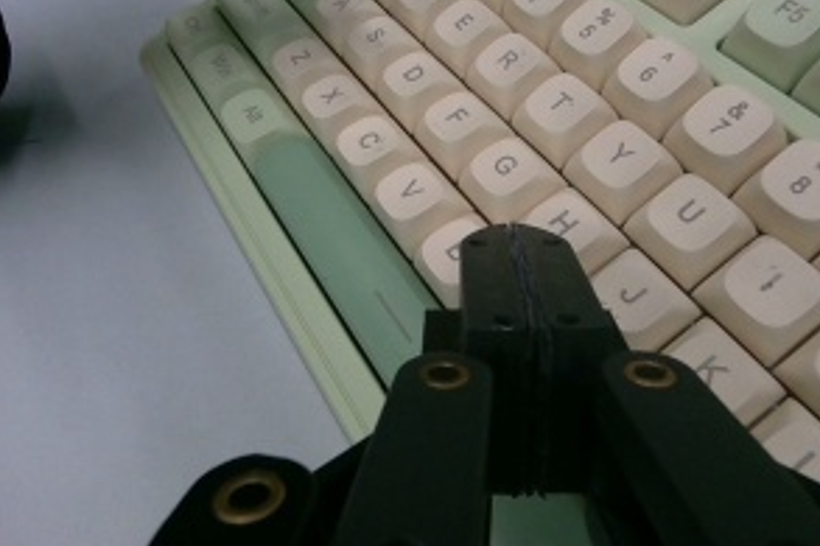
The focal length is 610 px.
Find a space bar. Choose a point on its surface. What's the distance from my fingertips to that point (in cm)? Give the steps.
Where the fingertips would meet: pixel (503, 270), depth ~ 11.2 cm
Space bar: pixel (368, 278), depth ~ 12.6 cm
Ahead = object depth - fingertip depth = 12.6 - 11.2 = 1.4 cm
Right of the fingertips ~ -2.7 cm
Down from the fingertips ~ 0.3 cm
Straight-line distance = sqrt(ahead**2 + right**2 + down**2) = sqrt(1.4**2 + (-2.7)**2 + 0.3**2) = 3.1 cm
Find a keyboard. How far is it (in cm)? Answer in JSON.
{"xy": [549, 63], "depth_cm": 14.1}
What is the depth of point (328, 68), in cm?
15.9
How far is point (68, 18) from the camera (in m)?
0.25
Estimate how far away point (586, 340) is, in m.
0.07
